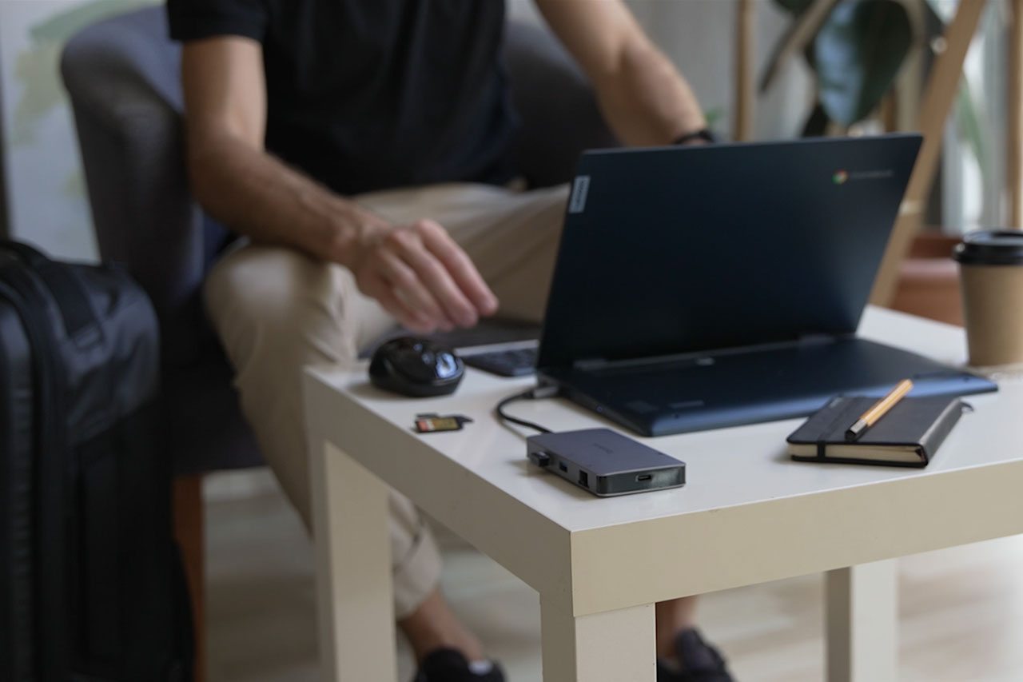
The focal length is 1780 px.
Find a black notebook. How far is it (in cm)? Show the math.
Position in the image: (883, 437)
Endpoints: (789, 441), (967, 408)
Size in the image = √((967 - 789)² + (441 - 408)²) = 181 px
True size ≈ 13.3 cm
Distance from the camera = focal length · true size / size in the image = 1780 · 13.3 / 181 = 130.8 cm
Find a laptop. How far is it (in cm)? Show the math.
Position in the image: (730, 281)
Endpoints: (545, 318), (881, 253)
Size in the image = √((881 - 545)² + (318 - 253)²) = 342 px
True size ≈ 29.4 cm
Distance from the camera = focal length · true size / size in the image = 1780 · 29.4 / 342 = 153.0 cm
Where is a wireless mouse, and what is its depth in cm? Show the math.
Position in the image: (415, 368)
Endpoints: (369, 363), (463, 372)
Size in the image = √((463 - 369)² + (372 - 363)²) = 94 px
True size ≈ 8.2 cm
Distance from the camera = focal length · true size / size in the image = 1780 · 8.2 / 94 = 155.3 cm
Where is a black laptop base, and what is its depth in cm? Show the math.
Position in the image: (750, 383)
Endpoints: (541, 380), (993, 383)
Size in the image = √((993 - 541)² + (383 - 380)²) = 452 px
True size ≈ 37.8 cm
Distance from the camera = focal length · true size / size in the image = 1780 · 37.8 / 452 = 148.9 cm
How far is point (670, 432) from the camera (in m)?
1.38
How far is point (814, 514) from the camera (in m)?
1.24
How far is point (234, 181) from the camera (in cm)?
196.5
